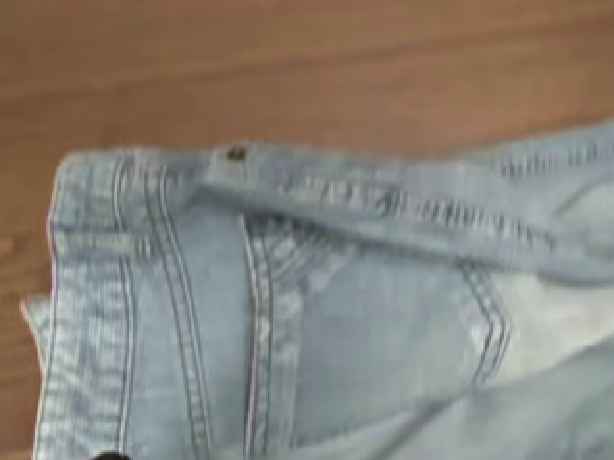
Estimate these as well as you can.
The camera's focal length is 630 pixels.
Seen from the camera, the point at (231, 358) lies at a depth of 0.348 meters.
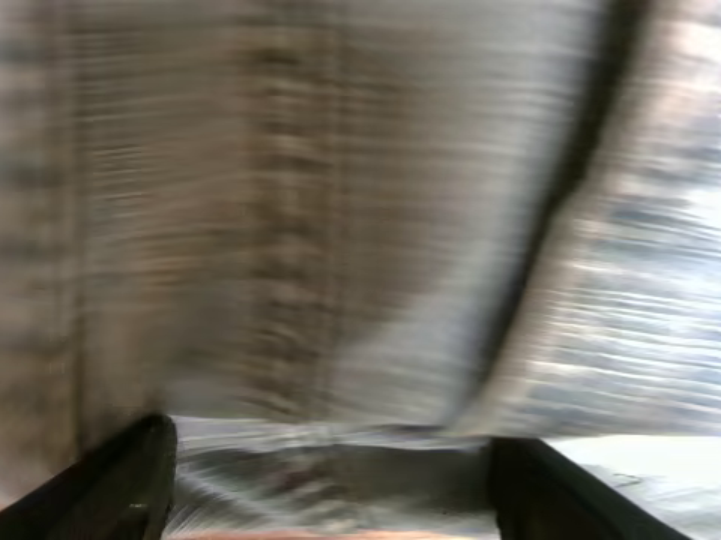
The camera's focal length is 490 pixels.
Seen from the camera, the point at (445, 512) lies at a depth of 0.099 meters.
